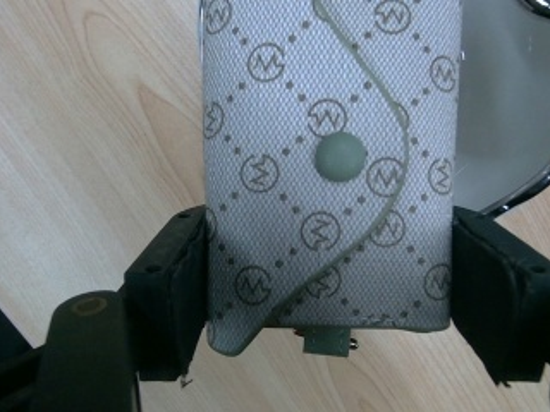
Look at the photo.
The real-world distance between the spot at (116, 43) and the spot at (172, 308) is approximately 17.3 cm.
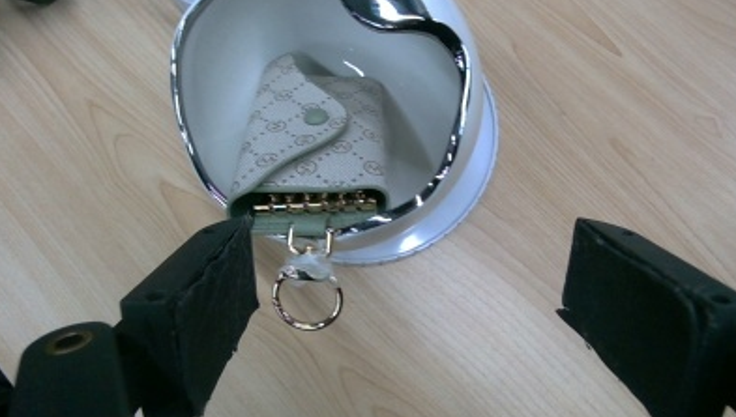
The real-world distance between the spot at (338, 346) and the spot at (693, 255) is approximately 22.6 cm.
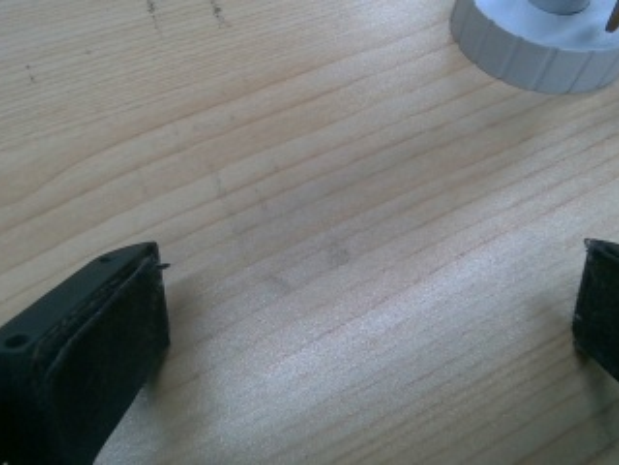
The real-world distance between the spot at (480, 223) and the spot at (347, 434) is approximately 6.1 cm.
